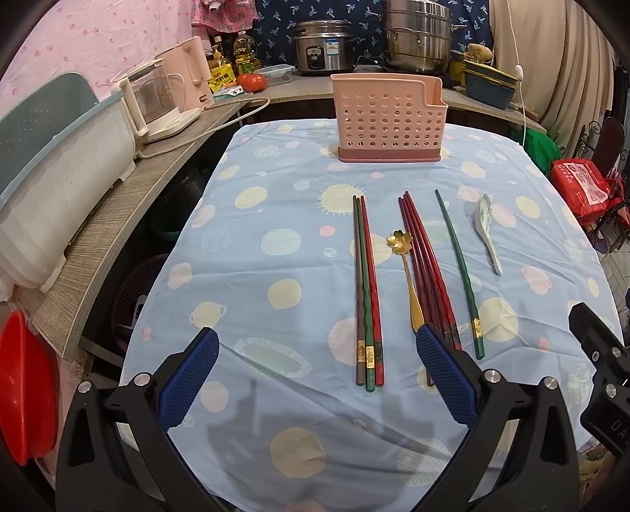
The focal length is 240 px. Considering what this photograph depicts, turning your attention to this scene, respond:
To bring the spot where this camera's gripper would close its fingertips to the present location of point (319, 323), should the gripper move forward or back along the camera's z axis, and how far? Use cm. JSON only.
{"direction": "forward", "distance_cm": 8.9}

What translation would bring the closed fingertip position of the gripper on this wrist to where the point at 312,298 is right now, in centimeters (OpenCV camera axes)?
(-0.3, 0.8, 10.6)

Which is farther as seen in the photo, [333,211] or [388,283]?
[333,211]

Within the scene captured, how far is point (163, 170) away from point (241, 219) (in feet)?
0.635

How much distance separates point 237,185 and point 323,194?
0.507ft

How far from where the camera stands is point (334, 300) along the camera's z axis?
9.16 inches

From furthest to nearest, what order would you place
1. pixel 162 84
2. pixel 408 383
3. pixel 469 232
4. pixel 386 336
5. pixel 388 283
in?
pixel 162 84 > pixel 469 232 > pixel 388 283 > pixel 386 336 > pixel 408 383

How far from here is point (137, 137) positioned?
1.390ft

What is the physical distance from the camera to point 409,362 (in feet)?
0.607

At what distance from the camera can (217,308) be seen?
241mm

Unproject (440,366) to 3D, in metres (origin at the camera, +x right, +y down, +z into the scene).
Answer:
(0.051, 0.045, 0.081)

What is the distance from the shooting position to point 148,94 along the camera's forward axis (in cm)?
39.2

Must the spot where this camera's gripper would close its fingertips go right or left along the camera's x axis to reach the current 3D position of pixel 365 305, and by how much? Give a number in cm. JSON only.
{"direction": "right", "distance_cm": 4.8}

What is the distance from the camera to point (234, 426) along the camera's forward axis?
6.45 inches

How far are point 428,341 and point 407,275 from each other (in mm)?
153

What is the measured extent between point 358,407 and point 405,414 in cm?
4.1

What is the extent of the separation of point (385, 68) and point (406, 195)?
832mm

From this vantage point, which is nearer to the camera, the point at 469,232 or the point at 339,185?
the point at 469,232

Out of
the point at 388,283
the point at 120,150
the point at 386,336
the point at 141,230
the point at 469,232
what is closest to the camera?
the point at 386,336

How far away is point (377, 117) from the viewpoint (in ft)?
1.047

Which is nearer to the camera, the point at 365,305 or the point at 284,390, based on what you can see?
the point at 284,390

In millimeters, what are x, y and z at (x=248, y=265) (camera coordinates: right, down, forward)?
(-77, 11, 273)

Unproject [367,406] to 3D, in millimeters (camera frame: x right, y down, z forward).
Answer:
(42, 123, 167)

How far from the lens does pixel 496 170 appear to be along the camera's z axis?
344mm

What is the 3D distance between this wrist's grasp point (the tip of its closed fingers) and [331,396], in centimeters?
9.4

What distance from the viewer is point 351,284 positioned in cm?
24.2

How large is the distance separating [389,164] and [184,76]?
616 millimetres
